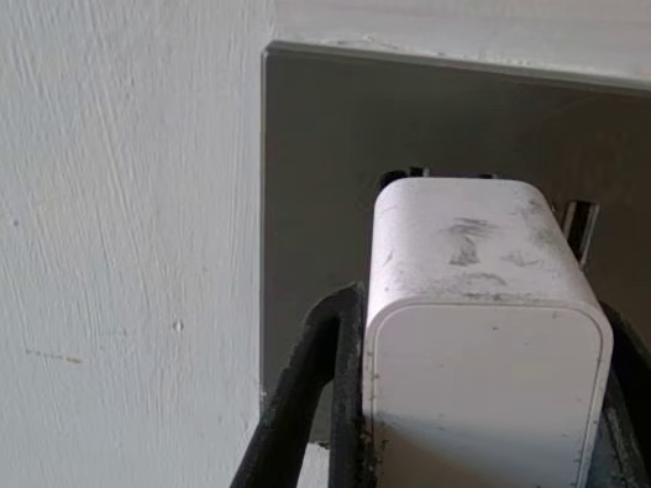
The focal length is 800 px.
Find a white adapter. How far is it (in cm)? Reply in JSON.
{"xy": [489, 335], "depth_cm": 9.3}
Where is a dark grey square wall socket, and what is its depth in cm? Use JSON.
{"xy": [626, 150], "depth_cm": 14.6}
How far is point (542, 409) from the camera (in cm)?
9.8
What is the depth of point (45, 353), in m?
0.186
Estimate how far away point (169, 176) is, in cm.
16.2
